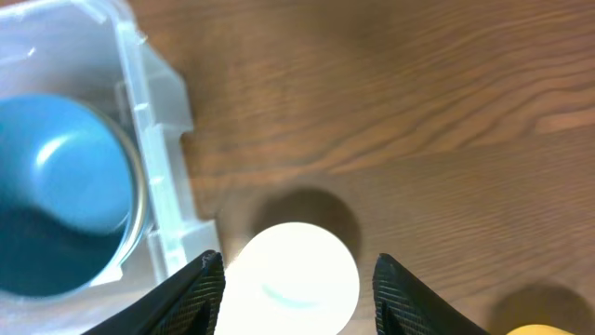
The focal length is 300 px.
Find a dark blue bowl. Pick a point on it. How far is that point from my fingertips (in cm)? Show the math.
Where the fingertips would meet: at (294, 277), depth ≈ 9.5 cm
Dark blue bowl: at (67, 178), depth ≈ 30.1 cm
Ahead = object depth - fingertip depth = 30.1 - 9.5 = 20.6 cm
Right of the fingertips ≈ -22.9 cm
Down from the fingertips ≈ -2.3 cm
Total distance = √(ahead² + right² + down²) = √(20.6² + (-22.9)² + (-2.3)²) = 30.9 cm
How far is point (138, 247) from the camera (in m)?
0.34
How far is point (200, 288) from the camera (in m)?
0.07
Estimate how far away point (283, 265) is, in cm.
32.9
